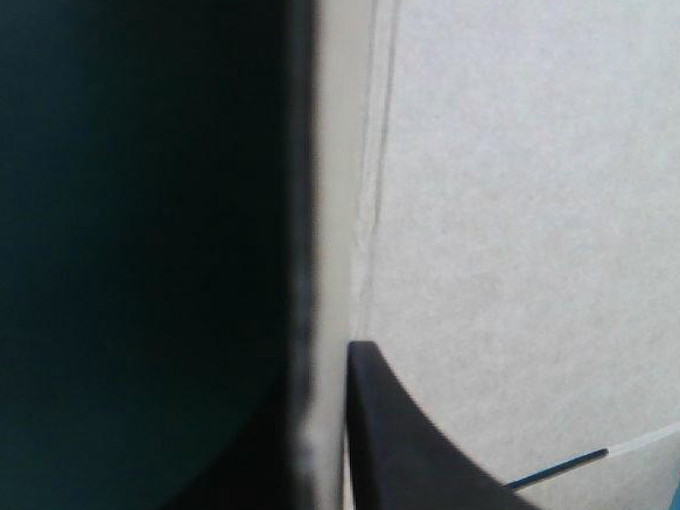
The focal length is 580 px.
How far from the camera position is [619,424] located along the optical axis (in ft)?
0.772

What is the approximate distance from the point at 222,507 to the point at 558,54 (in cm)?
14.6

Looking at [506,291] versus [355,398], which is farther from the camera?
[506,291]

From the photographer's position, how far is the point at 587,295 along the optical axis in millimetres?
202

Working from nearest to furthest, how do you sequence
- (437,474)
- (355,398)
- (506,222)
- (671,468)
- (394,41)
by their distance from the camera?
(437,474), (355,398), (394,41), (506,222), (671,468)

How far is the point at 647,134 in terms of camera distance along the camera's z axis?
18.7cm

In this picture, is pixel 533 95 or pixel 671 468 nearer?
pixel 533 95

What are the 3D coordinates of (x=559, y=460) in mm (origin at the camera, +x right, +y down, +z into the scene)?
(83, 78, 227)

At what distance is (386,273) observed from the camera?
16.5cm

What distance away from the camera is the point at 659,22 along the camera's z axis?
6.77 inches

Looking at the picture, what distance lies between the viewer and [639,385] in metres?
0.233

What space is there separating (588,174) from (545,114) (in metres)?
0.029

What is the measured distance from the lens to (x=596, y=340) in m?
0.212

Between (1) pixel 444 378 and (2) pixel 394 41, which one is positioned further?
(1) pixel 444 378

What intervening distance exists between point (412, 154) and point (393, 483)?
0.099 m

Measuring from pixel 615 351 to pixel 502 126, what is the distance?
10.8 cm

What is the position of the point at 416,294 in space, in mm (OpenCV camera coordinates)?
(23, 12, 171)

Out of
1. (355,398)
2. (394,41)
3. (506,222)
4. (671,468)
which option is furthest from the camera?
(671,468)

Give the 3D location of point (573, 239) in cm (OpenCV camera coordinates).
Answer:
(7.5, -0.5, 18.9)

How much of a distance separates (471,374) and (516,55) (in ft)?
0.326

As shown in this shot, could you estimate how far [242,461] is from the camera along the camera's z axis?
7.7cm

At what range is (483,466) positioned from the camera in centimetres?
20.8
